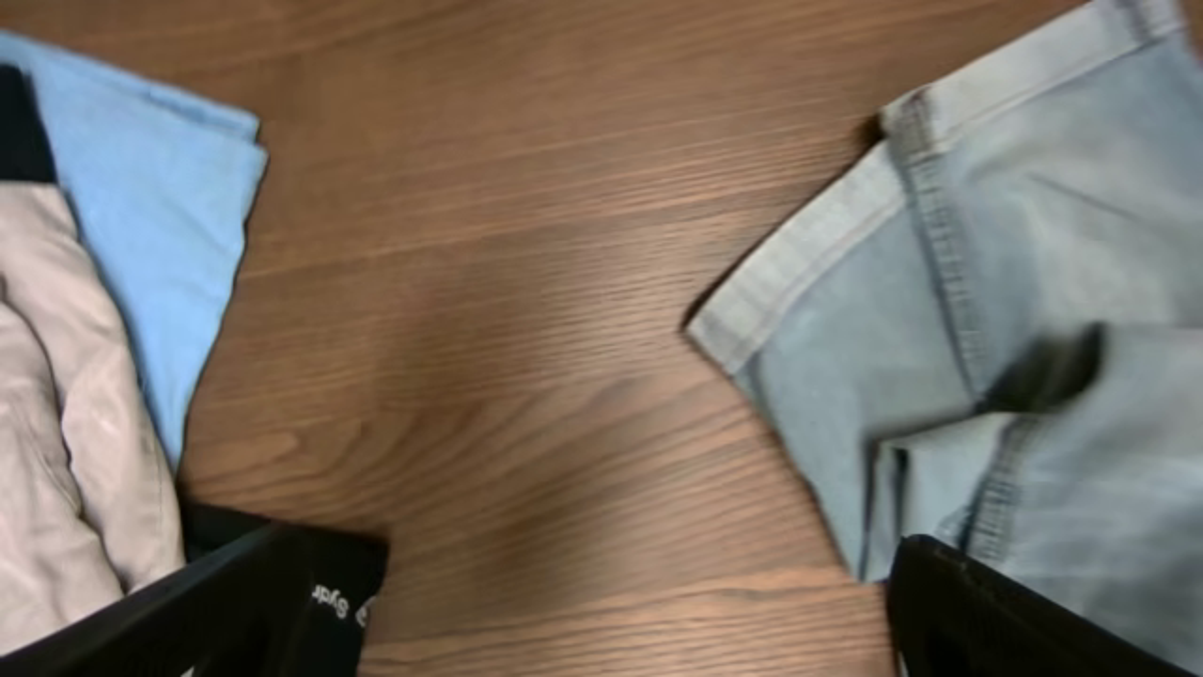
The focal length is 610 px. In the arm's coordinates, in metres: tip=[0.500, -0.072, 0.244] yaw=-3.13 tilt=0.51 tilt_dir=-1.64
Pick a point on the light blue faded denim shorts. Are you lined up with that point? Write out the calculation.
Light blue faded denim shorts: at (953, 339)
Where the gripper would land: (579, 423)
Offset right in the image: about 0.215 m
Offset up in the image: about 0.050 m
Image right, in the arm's axes = (cos(yaw), sin(yaw)) = (cos(-3.13), sin(-3.13)) = (-1.000, -0.012)
Image up, in the arm's axes = (-sin(yaw), cos(yaw)) = (0.012, -1.000)
Move = offset right * image right + offset up * image up = 0.215 * (-1.000, -0.012) + 0.050 * (0.012, -1.000) = (-0.214, -0.053) m
New position = tip + move = (0.500, -0.072) + (-0.214, -0.053) = (0.286, -0.125) m
Distance to move = sqrt((-0.214)^2 + (-0.053)^2) = 0.220 m
Lined up (within 0.02 m)? 0.220 >= 0.02, so no
